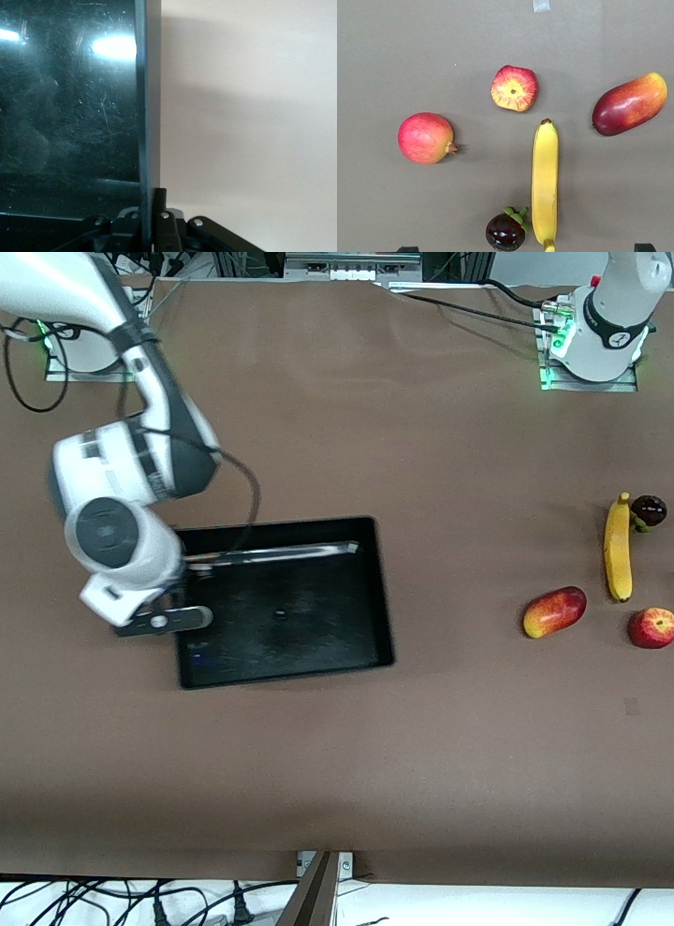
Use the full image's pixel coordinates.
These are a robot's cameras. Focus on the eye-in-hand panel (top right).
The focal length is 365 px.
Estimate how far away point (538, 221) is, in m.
0.542
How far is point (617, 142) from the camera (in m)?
0.572
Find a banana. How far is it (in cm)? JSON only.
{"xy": [546, 183], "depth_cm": 54.3}
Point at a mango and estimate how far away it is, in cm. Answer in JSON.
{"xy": [629, 104], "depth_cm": 50.7}
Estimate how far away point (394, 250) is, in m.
0.609
